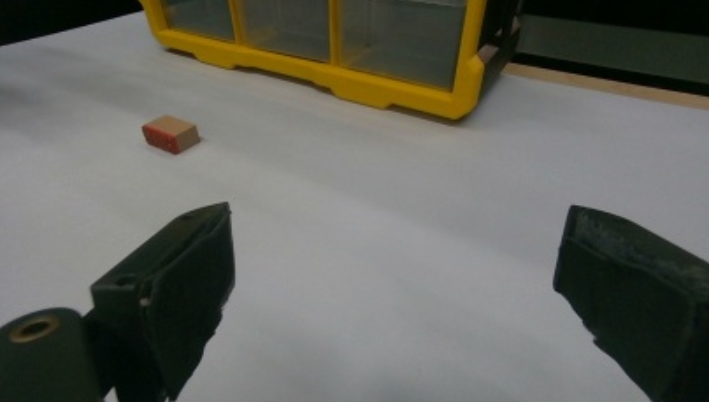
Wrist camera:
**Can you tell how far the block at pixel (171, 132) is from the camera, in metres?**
Approx. 0.286 metres

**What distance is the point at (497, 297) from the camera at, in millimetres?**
Approx. 188 millimetres

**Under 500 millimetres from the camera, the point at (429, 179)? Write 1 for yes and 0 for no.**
1

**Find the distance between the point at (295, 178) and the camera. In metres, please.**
Approx. 0.266 metres

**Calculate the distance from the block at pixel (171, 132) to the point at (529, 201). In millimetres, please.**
Approx. 259 millimetres

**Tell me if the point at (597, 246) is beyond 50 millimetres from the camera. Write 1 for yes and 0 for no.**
1

